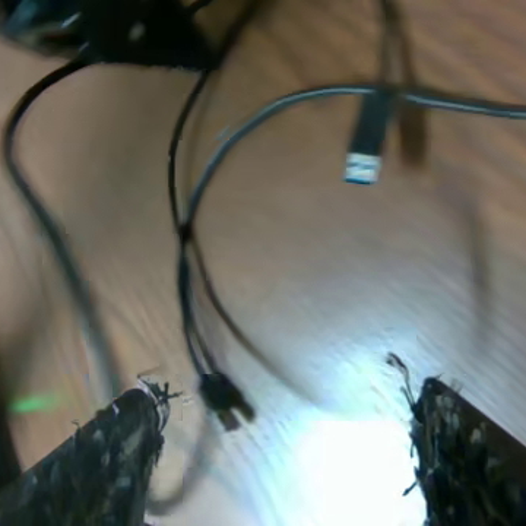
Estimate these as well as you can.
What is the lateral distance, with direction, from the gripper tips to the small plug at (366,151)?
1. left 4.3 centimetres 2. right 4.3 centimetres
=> 2
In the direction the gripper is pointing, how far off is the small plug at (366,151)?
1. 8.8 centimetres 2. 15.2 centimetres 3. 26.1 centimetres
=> 2
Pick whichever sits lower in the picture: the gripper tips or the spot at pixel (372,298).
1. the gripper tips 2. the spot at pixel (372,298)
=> 1
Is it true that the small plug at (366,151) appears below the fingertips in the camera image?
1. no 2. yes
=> 1
